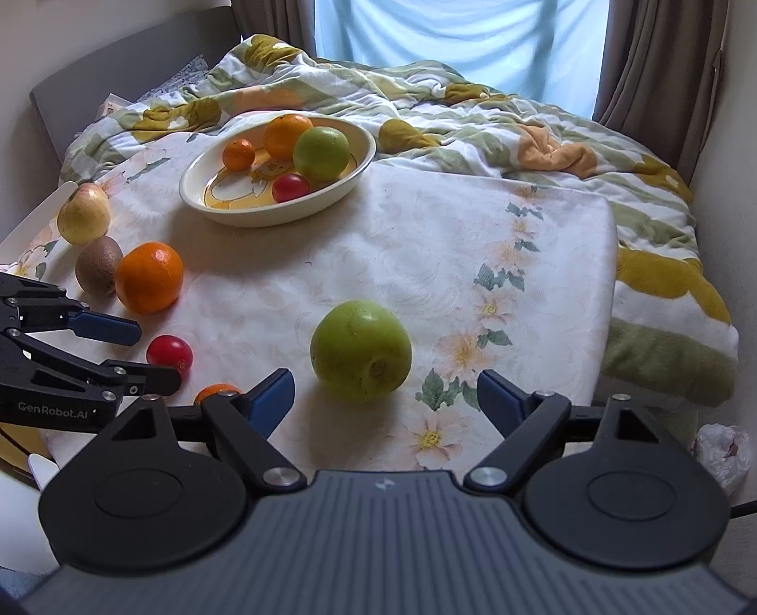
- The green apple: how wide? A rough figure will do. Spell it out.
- Two inches
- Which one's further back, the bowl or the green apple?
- The bowl
